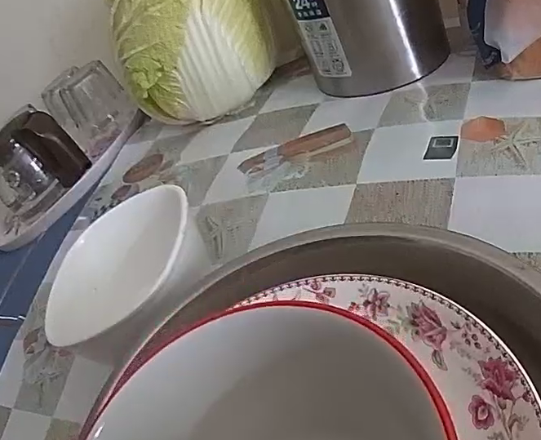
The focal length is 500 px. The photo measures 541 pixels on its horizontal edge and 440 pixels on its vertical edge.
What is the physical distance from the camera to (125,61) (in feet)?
1.454

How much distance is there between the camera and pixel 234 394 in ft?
0.495

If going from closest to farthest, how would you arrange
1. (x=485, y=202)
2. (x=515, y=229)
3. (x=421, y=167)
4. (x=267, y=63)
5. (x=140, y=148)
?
(x=515, y=229) < (x=485, y=202) < (x=421, y=167) < (x=267, y=63) < (x=140, y=148)

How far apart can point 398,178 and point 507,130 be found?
0.271 ft

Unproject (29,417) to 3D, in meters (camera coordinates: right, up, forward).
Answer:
(-0.198, -0.132, 0.342)

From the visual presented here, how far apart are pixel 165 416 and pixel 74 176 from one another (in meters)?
0.464

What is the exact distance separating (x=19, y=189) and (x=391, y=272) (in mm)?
505

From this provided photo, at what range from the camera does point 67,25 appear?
0.648 m

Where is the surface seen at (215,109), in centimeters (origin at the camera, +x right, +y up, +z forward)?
(-5.7, 10.7, 47.9)

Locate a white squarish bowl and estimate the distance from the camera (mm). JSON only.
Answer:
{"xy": [121, 269], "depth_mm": 354}

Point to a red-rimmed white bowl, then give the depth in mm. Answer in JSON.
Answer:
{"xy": [270, 411], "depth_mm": 153}

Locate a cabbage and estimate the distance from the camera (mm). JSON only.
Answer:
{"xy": [188, 17], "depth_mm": 410}

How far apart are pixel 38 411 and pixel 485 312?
331 mm

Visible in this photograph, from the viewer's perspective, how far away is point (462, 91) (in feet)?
1.211

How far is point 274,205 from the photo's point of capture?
35.7 cm

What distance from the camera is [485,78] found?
37.2 cm

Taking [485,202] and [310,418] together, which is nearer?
[310,418]

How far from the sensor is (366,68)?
0.408m

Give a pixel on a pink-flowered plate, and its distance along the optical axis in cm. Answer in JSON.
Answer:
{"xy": [497, 385], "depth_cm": 14.6}

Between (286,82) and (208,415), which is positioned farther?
(286,82)

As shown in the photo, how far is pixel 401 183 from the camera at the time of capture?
1.038 ft
